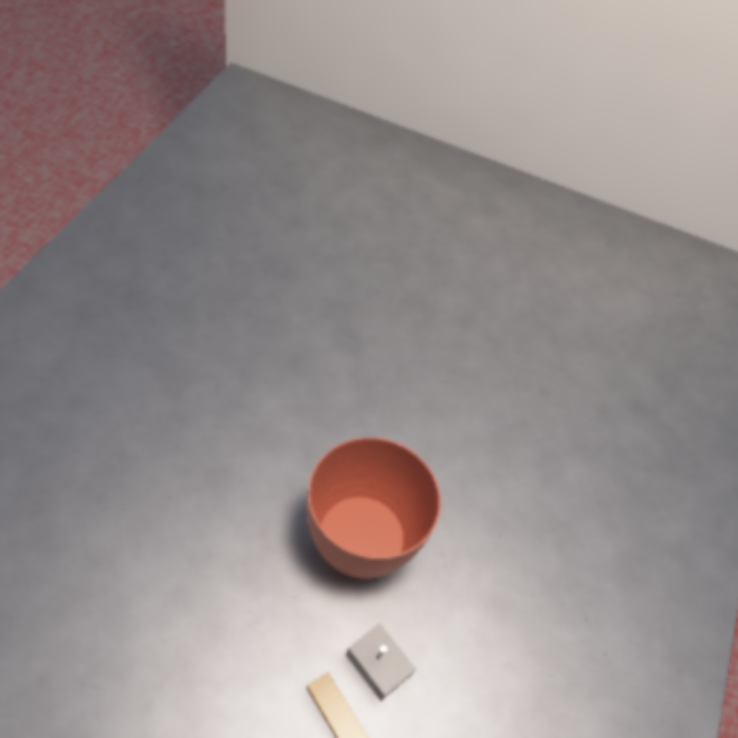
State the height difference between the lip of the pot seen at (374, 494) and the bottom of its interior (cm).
12 centimetres.
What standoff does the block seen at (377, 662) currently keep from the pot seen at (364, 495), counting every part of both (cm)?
6 centimetres.
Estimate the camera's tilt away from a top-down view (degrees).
37°.
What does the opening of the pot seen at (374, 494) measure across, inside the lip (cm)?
16 centimetres.
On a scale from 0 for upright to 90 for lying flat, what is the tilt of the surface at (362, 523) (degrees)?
90°.
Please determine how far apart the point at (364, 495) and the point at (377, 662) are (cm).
23 centimetres.
